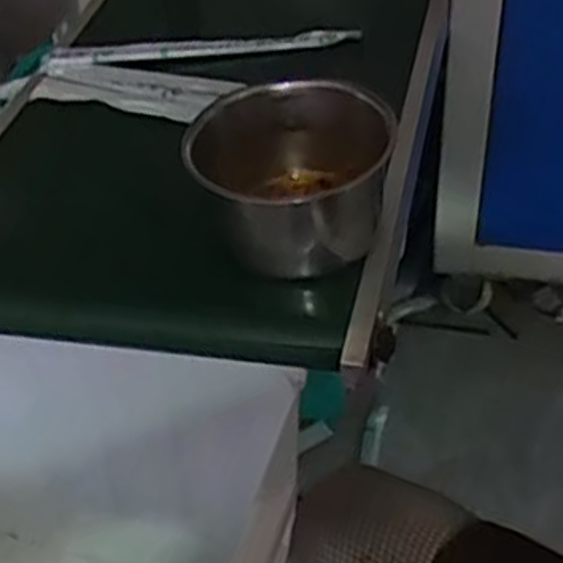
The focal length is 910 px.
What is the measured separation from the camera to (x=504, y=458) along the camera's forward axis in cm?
104.2

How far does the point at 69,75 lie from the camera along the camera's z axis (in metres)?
0.78

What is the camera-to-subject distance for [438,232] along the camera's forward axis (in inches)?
42.27

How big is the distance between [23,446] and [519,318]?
0.63 metres

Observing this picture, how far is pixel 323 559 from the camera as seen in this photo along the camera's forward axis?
508 mm

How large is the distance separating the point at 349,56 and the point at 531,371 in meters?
0.49

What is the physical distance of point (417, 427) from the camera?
1.06 metres

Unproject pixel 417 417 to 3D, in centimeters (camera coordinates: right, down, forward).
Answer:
(16.0, 16.0, 106.2)

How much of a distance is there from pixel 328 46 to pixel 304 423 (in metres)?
0.44

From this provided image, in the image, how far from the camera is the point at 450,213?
3.503ft

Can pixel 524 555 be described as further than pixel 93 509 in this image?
No

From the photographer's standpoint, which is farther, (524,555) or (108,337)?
(108,337)

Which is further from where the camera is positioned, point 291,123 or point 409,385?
point 409,385

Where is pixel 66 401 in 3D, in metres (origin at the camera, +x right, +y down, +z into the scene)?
(-0.187, 0.105, 0.789)

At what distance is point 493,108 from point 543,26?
0.430 ft

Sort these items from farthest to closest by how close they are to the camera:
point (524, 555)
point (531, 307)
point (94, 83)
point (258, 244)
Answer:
point (531, 307), point (94, 83), point (258, 244), point (524, 555)

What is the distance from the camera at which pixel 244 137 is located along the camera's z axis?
0.61 metres

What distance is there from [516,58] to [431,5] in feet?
0.45

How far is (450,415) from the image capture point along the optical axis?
1.06 m

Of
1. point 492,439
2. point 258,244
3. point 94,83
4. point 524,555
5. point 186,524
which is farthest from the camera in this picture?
point 492,439

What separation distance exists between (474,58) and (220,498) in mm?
525

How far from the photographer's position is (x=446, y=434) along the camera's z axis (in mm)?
1054

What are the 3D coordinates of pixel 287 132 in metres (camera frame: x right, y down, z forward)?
(0.004, -0.103, 0.626)
